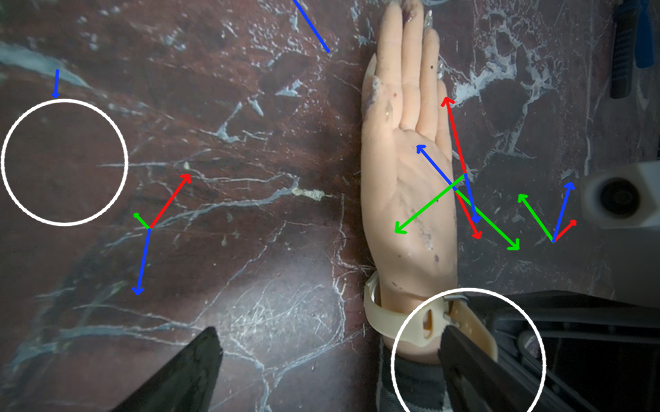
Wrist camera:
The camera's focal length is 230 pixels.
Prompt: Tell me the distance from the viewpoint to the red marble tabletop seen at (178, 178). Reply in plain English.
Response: Along the camera's viewing axis, the red marble tabletop seen at (178, 178) is 0.111 metres out.

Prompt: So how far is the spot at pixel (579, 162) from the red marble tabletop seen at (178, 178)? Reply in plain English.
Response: In the real scene, the spot at pixel (579, 162) and the red marble tabletop seen at (178, 178) are separated by 0.439 metres, point to point.

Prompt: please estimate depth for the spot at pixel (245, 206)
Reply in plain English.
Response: The distance from the camera to the spot at pixel (245, 206) is 0.125 metres.

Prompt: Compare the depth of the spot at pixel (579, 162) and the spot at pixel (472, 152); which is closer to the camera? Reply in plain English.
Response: Looking at the spot at pixel (579, 162) and the spot at pixel (472, 152), what sits nearer the lens is the spot at pixel (472, 152).

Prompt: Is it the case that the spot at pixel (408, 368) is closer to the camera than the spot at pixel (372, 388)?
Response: yep

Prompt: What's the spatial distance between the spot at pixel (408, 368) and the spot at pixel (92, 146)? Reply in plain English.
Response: The distance of the spot at pixel (408, 368) from the spot at pixel (92, 146) is about 0.193 metres.

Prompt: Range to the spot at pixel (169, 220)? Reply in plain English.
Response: The spot at pixel (169, 220) is at a depth of 0.111 metres.

